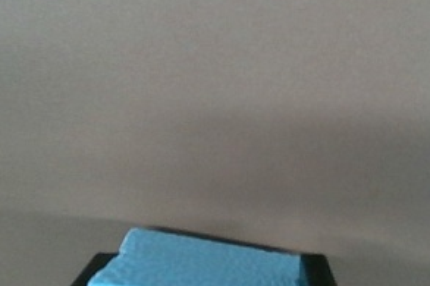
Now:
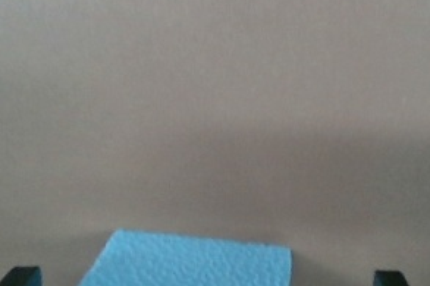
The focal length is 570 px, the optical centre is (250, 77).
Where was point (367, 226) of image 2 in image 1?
[418, 197]
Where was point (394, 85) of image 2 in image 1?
out of view
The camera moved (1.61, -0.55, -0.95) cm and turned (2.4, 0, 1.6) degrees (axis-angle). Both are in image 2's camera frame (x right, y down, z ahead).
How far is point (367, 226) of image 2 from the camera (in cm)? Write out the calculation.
Same point in image 1: (418, 197)
Lens distortion: small
With the camera's turn undone = (418, 197) rotated by (-2.4, 0, -1.6) degrees = (423, 217)
Parallax in x = 423 - 367 = 56 px
Pixels from centre = 423 - 250 = 173 px
Depth = (focal length · move right - pixels from centre · move ahead) / parallax = (570 · 1.61 - 173 · (-0.95)) / 56 = (917.7 - (-164.35)) / 56 = 1082.05 / 56 = 19.3 cm
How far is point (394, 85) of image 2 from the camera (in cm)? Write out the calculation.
Same point in image 1: out of view, so can't triangulate
Depth by eye ≈ 18.8 cm
